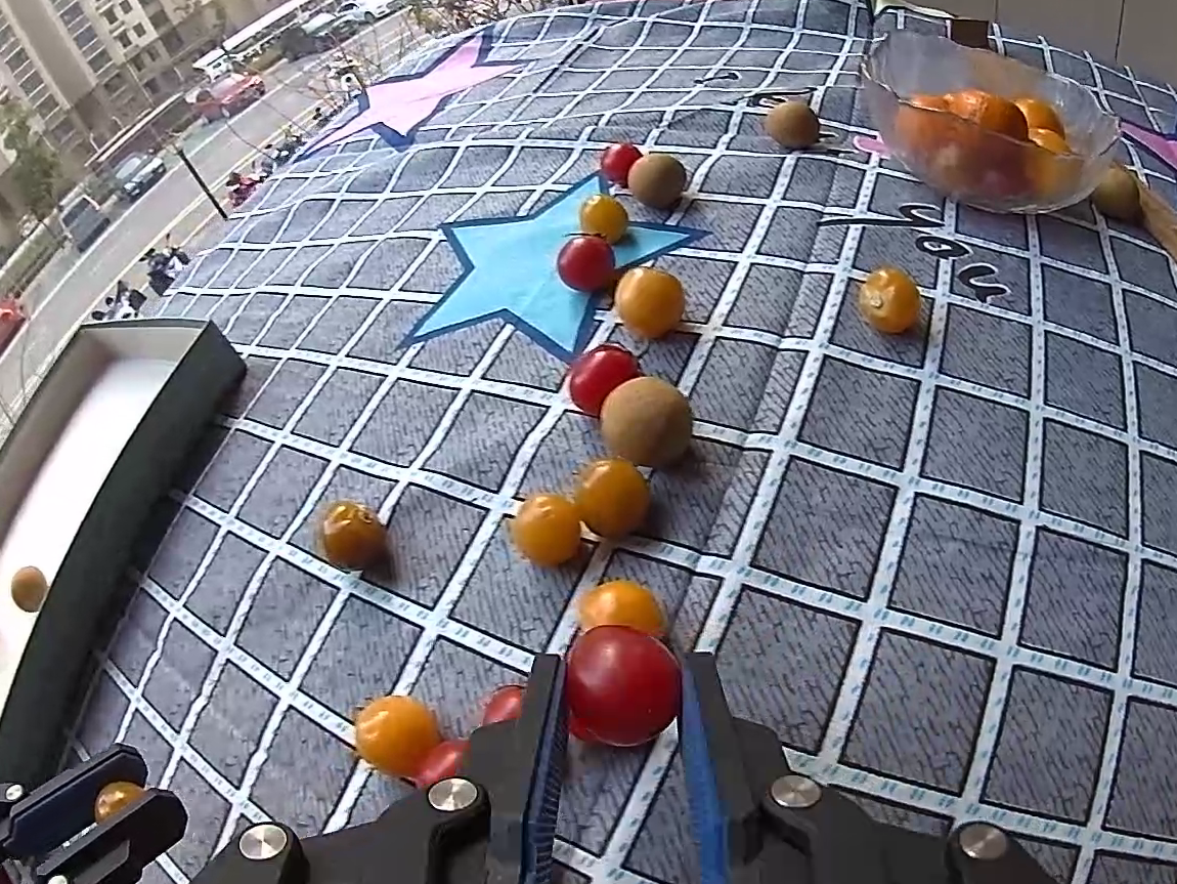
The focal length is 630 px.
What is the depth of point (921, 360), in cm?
19.1
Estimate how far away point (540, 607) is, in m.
0.178
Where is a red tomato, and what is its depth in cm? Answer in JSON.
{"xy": [620, 674], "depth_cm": 11.3}
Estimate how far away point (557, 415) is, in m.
0.212
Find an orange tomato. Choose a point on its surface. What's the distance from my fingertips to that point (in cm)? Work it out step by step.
Where the fingertips would meet: pixel (623, 690), depth ≈ 12.9 cm
Orange tomato: pixel (620, 600), depth ≈ 15.6 cm
Ahead = object depth − fingertip depth = 15.6 − 12.9 = 2.7 cm
Right of the fingertips ≈ -0.1 cm
Down from the fingertips ≈ -1.6 cm
Total distance = √(ahead² + right² + down²) = √(2.7² + (-0.1)² + (-1.6)²) = 3.1 cm
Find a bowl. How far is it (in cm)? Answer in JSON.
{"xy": [990, 170], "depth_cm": 19.8}
